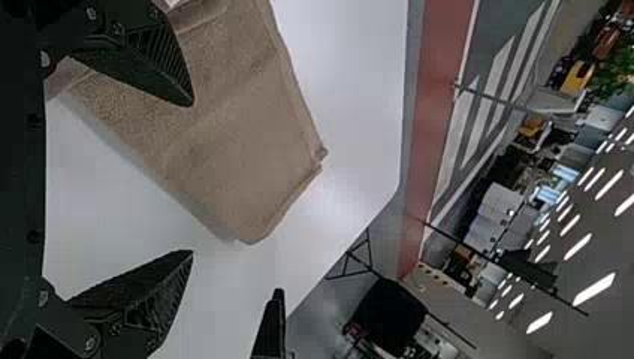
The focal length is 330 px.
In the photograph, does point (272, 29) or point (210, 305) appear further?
point (210, 305)

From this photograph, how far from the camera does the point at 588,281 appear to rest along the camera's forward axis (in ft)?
17.261

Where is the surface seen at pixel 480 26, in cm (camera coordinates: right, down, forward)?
(147.7, -137.4, 290.0)

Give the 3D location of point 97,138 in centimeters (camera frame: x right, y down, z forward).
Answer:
(-16.0, -2.9, 23.4)

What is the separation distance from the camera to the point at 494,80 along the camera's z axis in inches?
160.10

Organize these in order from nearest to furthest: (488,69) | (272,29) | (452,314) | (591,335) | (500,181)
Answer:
1. (272,29)
2. (488,69)
3. (591,335)
4. (452,314)
5. (500,181)

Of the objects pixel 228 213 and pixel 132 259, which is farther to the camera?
pixel 228 213

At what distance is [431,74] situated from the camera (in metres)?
2.635

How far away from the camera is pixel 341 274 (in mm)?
3197

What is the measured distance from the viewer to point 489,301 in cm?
781.8

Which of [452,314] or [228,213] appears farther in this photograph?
[452,314]

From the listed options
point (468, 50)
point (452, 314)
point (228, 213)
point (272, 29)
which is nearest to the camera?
point (272, 29)

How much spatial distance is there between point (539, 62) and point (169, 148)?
22.252ft

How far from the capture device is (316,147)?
43.6 centimetres

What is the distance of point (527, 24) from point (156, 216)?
4937mm

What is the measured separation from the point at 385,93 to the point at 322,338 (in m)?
3.886

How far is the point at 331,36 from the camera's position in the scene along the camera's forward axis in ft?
1.197

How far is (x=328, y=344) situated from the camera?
4.141 m

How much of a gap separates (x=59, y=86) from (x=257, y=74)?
6.00 inches

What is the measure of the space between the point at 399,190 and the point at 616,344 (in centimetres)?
344.2

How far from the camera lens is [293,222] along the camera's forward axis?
1.649 ft

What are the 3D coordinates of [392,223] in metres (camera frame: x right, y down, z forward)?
(0.893, 0.539, 3.841)

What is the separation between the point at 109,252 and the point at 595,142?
10965 mm
